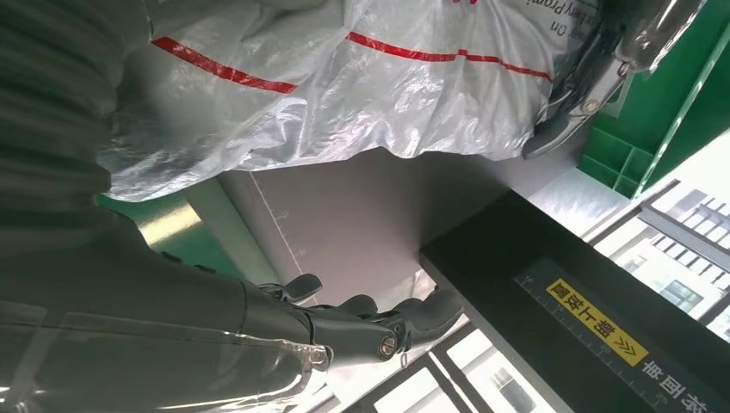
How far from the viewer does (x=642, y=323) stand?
0.336 metres

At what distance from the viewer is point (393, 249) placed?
0.404 meters

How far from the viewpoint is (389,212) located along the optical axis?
36.1cm

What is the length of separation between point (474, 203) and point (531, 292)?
118 mm

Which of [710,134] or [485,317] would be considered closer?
[485,317]

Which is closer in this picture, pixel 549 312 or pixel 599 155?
pixel 549 312

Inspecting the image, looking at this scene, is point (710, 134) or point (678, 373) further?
point (710, 134)

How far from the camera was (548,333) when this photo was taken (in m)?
0.345

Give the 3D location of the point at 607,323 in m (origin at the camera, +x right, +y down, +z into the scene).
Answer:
(0.226, 0.105, 0.341)

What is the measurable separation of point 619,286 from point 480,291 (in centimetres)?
13.2

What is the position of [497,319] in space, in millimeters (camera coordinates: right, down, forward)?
(131, 107, 364)

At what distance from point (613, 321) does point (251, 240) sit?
13.25 inches

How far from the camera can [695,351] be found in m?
0.315

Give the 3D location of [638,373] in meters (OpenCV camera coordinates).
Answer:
(0.234, 0.138, 0.312)

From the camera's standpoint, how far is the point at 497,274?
15.56 inches

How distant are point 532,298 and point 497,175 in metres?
0.143

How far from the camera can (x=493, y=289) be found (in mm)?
385

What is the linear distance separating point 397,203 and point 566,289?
0.629 ft

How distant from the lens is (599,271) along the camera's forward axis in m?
0.376

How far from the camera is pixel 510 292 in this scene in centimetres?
37.9

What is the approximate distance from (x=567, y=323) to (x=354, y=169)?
0.249 meters
